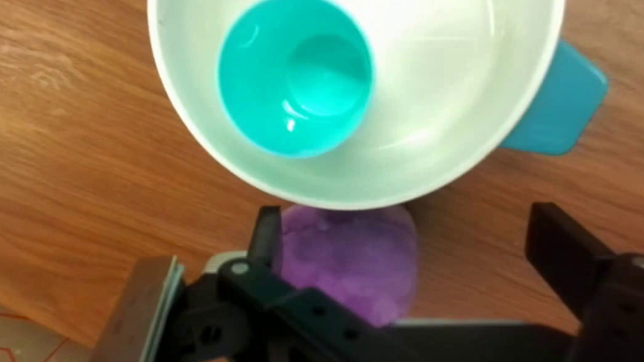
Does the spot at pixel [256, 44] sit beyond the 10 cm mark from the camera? yep
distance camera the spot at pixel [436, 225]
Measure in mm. 217 mm
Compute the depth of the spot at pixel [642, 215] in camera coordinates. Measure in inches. 7.8 in
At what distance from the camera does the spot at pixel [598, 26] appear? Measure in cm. 18.2 cm
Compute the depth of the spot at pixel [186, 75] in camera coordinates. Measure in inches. 6.2 in
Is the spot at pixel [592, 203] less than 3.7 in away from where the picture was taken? nope
